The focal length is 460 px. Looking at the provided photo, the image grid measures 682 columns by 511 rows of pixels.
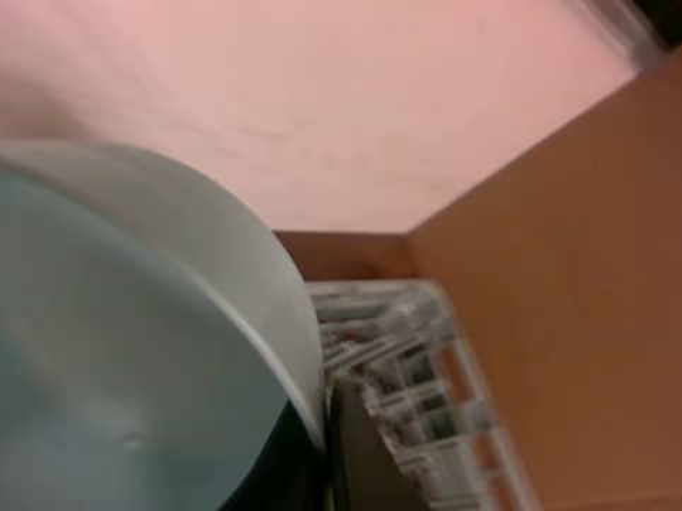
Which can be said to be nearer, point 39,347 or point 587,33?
point 39,347

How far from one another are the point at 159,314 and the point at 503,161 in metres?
0.553

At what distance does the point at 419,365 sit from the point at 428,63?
1.048ft

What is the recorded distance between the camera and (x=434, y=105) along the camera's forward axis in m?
0.428

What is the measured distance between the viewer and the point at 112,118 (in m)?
0.295

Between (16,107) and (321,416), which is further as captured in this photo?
(16,107)

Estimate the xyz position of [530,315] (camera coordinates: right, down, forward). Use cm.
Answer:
(23.8, 7.6, 59.5)

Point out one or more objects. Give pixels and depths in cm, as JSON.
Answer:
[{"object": "white bowl", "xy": [76, 354], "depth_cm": 13.5}]

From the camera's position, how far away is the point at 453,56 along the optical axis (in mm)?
374

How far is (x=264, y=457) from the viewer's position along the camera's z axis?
66mm

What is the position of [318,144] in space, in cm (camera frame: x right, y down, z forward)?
(-2.0, -10.0, 41.4)

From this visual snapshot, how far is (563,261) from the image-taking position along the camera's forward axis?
22.23 inches

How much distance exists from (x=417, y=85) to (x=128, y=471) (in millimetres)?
354

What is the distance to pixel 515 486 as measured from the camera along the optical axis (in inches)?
18.24

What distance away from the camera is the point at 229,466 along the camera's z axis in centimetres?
13.6

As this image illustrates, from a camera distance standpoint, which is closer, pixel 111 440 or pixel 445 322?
pixel 111 440

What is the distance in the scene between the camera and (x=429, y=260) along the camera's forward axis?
27.50 inches

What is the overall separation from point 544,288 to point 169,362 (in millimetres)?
536
